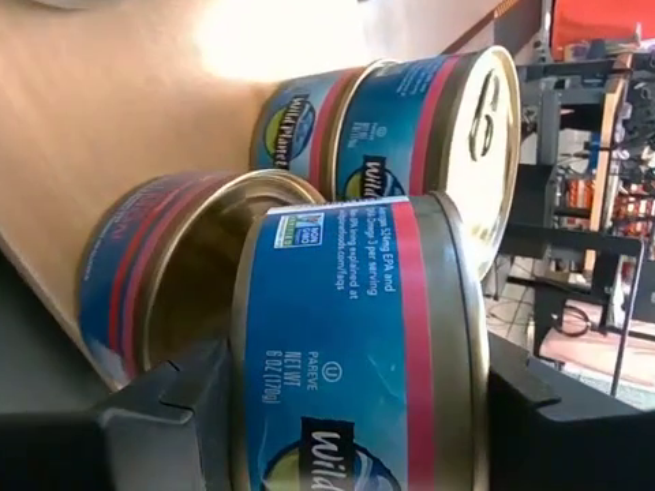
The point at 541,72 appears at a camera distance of 3.1m.
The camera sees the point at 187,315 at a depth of 0.1m.
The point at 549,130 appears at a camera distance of 2.9m.
